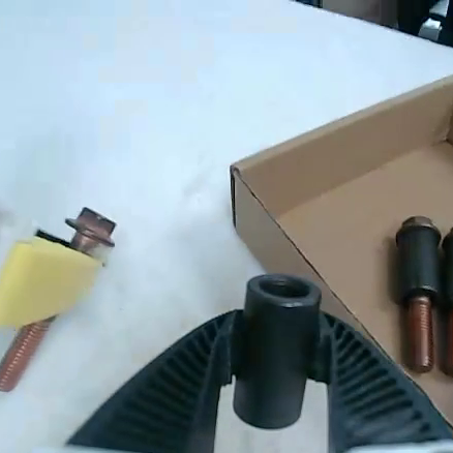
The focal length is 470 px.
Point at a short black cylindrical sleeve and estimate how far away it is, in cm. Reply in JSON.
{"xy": [278, 361], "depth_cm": 11.6}
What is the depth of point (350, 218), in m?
0.241
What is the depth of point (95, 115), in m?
0.289
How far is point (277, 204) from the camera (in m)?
0.237
